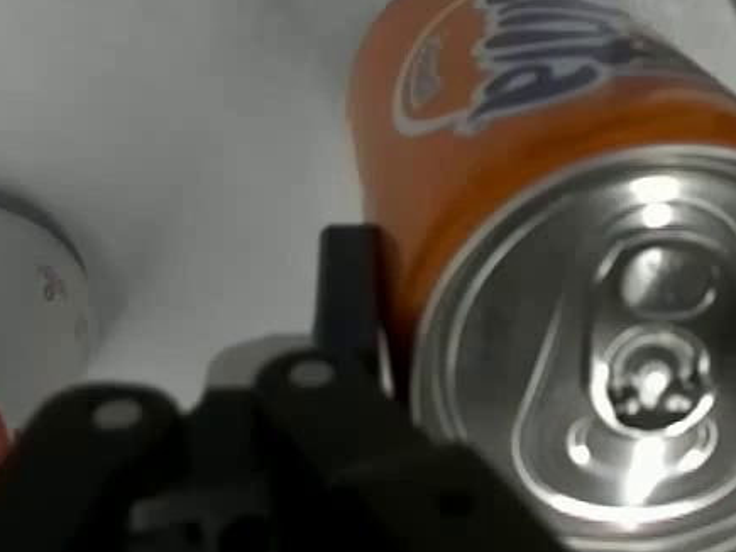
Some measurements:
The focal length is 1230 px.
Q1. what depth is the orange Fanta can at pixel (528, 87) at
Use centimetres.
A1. The depth is 15.2 centimetres.

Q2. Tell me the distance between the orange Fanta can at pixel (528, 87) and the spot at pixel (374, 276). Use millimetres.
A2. I get 30 millimetres.

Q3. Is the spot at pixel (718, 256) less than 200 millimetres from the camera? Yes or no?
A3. yes

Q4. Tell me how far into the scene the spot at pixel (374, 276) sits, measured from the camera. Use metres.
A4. Roughly 0.149 metres from the viewpoint.

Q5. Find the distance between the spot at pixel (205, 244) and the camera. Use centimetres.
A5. 27.0 centimetres or so.

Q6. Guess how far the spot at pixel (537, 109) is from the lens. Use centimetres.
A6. It's 14.6 centimetres away.

